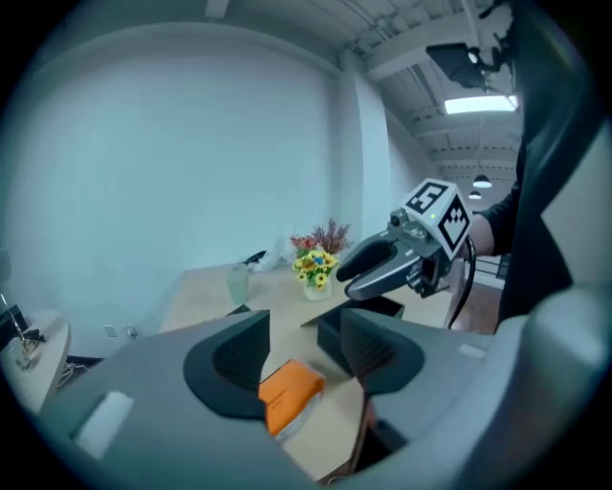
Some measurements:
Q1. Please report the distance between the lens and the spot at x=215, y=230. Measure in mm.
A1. 809

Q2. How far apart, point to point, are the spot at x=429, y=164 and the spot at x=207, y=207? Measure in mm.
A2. 5119

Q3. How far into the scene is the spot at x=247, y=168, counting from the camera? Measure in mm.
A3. 842

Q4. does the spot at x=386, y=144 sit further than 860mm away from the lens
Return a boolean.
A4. True

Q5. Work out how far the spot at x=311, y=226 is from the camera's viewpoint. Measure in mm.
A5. 1200

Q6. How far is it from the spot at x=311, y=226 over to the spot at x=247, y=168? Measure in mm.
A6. 654

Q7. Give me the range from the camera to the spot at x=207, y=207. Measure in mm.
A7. 761

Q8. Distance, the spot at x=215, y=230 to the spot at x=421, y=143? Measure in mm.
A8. 4525

